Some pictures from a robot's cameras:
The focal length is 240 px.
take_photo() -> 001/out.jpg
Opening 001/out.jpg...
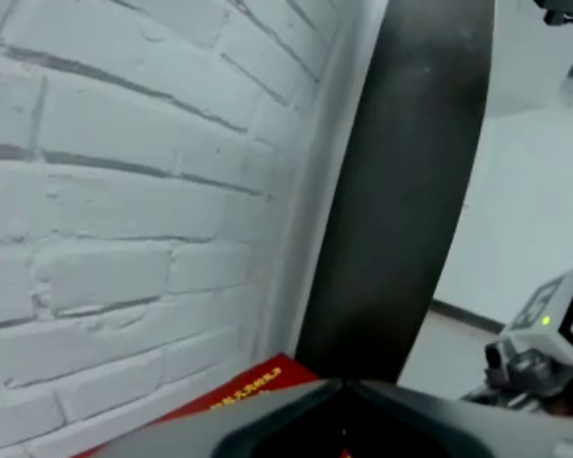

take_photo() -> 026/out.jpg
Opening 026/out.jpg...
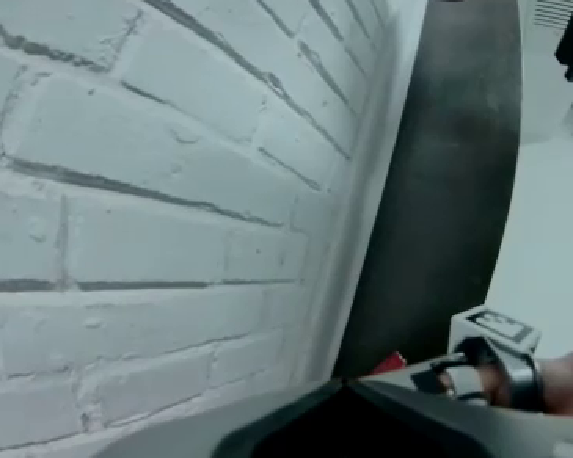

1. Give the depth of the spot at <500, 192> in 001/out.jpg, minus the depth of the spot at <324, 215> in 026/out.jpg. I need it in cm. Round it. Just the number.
173
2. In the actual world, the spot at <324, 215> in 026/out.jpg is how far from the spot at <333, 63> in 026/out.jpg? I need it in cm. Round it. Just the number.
20
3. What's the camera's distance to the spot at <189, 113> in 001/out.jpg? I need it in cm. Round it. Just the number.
22
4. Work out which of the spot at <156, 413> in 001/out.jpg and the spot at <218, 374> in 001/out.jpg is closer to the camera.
spot at <156, 413> in 001/out.jpg
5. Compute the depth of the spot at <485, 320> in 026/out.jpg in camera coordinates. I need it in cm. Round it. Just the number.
14
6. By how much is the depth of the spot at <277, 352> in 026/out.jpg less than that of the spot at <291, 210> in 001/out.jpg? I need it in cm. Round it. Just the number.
5
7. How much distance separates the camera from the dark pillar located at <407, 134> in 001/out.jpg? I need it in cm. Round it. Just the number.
32
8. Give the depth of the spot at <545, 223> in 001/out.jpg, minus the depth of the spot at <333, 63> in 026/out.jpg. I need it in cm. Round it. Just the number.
138
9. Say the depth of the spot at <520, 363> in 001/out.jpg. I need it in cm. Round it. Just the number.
9
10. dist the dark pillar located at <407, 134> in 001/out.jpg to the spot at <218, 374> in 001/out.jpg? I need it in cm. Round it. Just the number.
47
